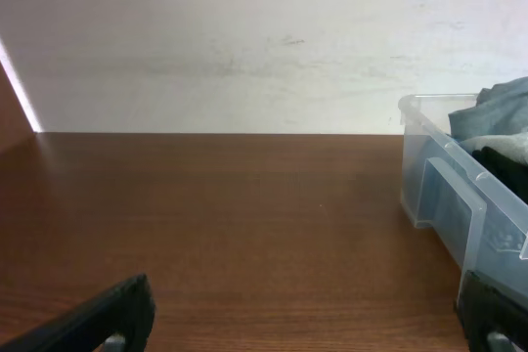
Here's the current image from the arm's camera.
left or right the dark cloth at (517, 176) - right
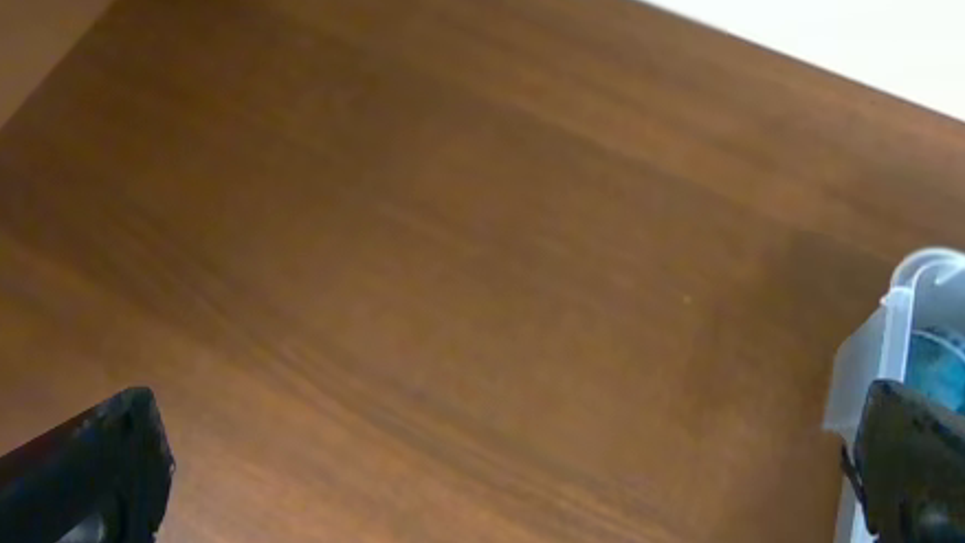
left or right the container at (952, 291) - right
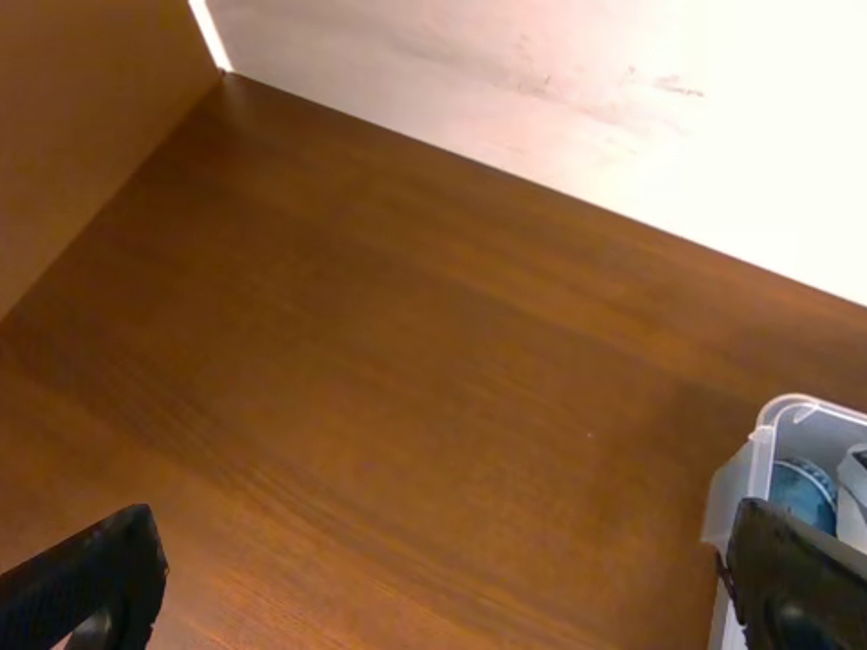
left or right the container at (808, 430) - right
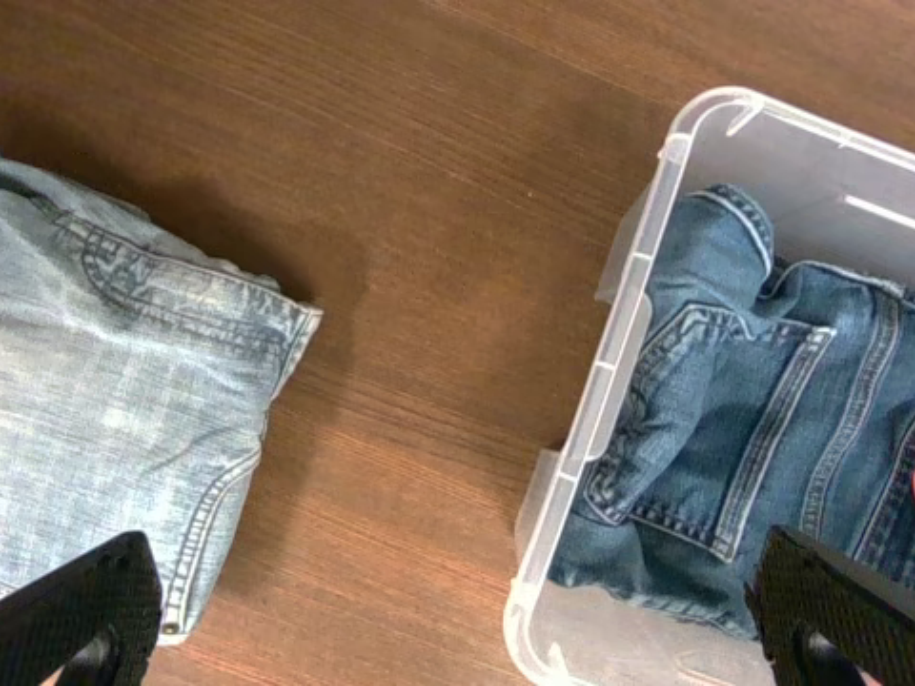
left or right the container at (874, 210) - right
